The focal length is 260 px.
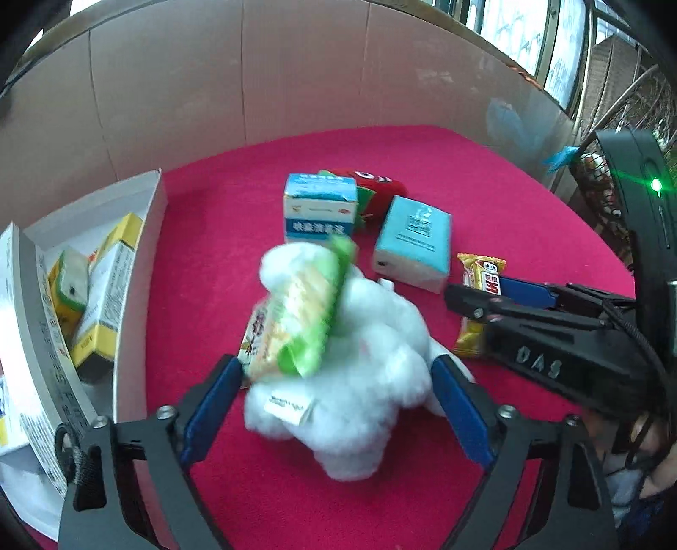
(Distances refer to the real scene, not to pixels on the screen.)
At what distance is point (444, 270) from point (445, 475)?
11.9cm

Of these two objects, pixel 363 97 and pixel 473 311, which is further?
pixel 363 97

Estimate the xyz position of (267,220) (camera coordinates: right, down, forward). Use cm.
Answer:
(-5.7, -5.4, 20.8)

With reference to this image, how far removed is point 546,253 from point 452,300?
0.19m

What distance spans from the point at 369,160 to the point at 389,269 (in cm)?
19.7

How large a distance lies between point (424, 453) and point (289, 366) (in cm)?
8.6

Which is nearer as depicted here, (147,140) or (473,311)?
(473,311)

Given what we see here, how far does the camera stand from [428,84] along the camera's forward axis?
385mm

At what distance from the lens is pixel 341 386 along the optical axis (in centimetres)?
8.6

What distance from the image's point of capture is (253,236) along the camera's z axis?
19.4cm

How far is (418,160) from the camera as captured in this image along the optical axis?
1.048 ft

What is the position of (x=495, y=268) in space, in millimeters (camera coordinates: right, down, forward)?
(112, -12, 159)

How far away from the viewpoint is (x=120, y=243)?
0.404ft

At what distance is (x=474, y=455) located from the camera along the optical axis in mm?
62

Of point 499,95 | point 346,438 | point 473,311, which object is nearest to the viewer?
point 346,438

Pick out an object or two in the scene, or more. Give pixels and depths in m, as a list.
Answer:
- blurred green snack packet [295,313]: 0.091 m
- white box [140,262]: 0.133 m
- red worktop [486,178]: 0.317 m
- white plush toy [360,380]: 0.087 m

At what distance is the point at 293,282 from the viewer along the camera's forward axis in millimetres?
100

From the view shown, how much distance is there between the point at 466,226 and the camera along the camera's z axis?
0.751 ft
